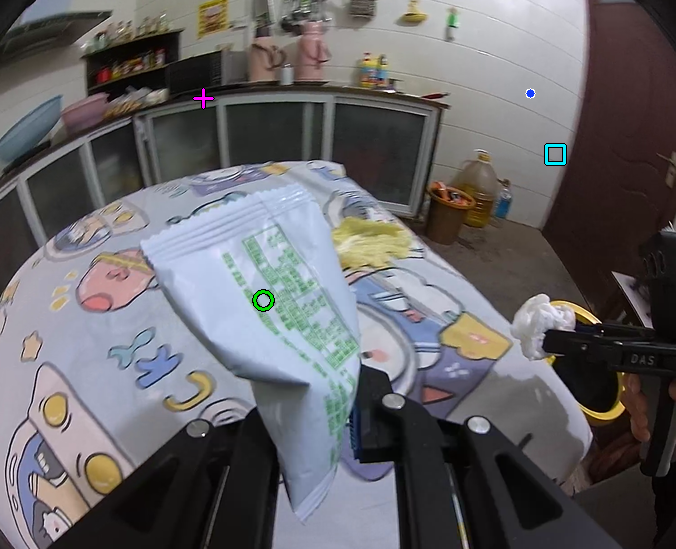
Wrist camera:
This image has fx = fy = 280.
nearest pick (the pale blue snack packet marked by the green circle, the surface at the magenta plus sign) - The pale blue snack packet marked by the green circle.
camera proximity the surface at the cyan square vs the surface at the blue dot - The surface at the blue dot.
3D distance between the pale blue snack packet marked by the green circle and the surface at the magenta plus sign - 1.57 m.
